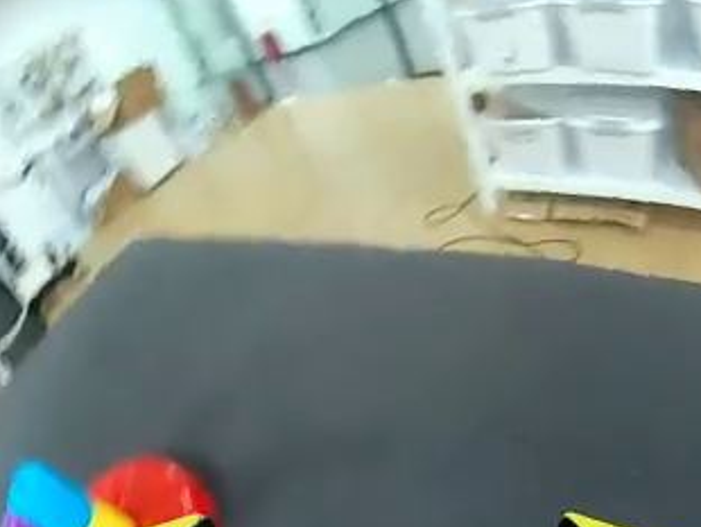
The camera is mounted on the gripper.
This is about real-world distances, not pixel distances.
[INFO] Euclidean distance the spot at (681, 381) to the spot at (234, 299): 0.46 m
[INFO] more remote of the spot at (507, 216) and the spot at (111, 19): the spot at (111, 19)
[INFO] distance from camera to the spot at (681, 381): 0.26 m
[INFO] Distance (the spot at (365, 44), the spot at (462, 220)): 2.71 m
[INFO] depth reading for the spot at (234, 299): 0.55 m
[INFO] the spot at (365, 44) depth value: 3.84 m
